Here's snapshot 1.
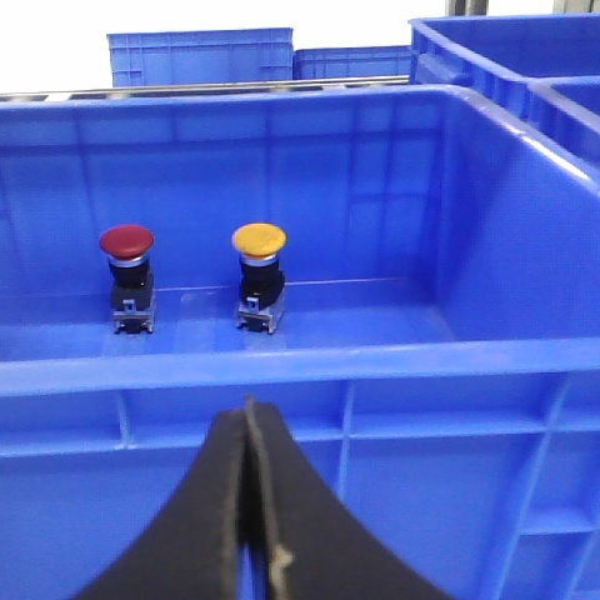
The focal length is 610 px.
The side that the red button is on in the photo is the left.
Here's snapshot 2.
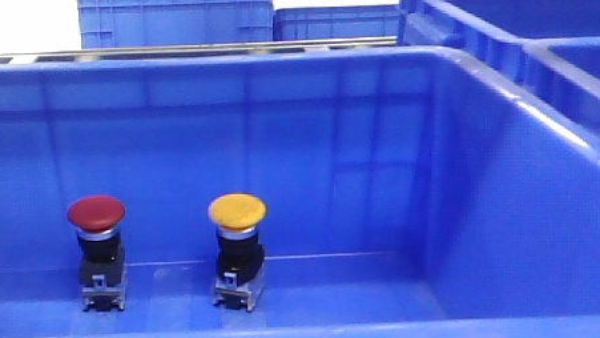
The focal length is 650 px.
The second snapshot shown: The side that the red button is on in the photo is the left.
